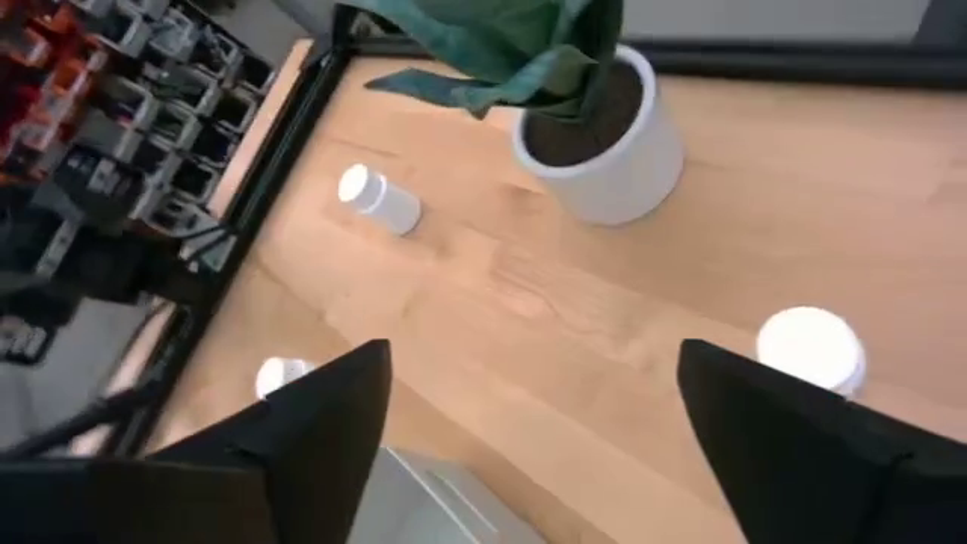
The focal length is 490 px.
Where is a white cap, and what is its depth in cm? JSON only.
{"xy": [807, 342], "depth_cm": 19.4}
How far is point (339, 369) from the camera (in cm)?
8.6
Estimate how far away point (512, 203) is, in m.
0.40
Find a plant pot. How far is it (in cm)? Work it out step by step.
Position in the image: (609, 188)
Edge pixels: (549, 188), (663, 108)
Span in pixels = √((663 − 549)² + (188 − 108)²) = 139 px
Real span ≈ 8.1 cm
Depth = focal length × real span / span in pixels = 490 × 8.1 / 139 = 28.6 cm
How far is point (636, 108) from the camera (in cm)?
28.2
